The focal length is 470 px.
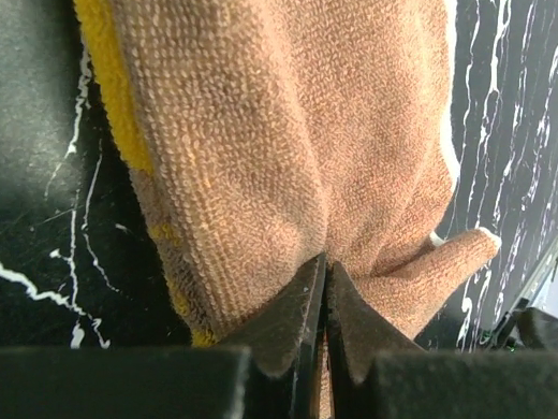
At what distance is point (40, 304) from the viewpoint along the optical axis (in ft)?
0.297

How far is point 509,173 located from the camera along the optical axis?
0.331 metres

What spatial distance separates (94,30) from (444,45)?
11.3 centimetres

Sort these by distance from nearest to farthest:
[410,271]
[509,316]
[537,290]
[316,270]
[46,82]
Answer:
[46,82], [316,270], [410,271], [509,316], [537,290]

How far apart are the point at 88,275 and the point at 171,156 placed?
30 mm

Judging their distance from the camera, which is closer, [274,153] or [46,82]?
[46,82]

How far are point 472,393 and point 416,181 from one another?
5.20 inches

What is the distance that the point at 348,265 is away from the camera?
0.488ft

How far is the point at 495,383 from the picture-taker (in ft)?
0.101

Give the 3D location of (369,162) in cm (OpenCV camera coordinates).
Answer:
(2.7, -1.4, 13.7)

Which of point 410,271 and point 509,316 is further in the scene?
point 509,316

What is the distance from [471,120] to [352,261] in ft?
0.440

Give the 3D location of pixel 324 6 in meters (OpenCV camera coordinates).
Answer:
(0.011, -0.048, 0.110)

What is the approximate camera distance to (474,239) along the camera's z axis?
179mm

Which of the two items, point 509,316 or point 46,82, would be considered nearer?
point 46,82

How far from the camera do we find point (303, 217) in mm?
117

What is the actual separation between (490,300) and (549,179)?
166 mm

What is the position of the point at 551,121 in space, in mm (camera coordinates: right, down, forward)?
(248, -80, 397)

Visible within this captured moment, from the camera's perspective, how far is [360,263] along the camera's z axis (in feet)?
0.499

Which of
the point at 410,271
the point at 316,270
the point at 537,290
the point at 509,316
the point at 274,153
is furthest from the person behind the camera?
the point at 537,290

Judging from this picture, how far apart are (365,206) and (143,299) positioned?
7.0 cm

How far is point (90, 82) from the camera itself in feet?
0.282

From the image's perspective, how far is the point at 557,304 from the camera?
0.721 m
